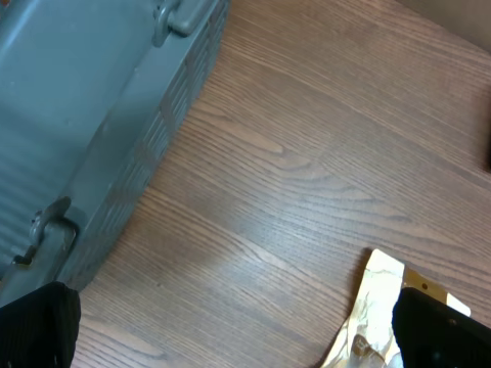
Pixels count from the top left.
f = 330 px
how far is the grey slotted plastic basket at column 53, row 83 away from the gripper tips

about 0.406 m

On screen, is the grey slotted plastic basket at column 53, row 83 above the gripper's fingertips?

yes

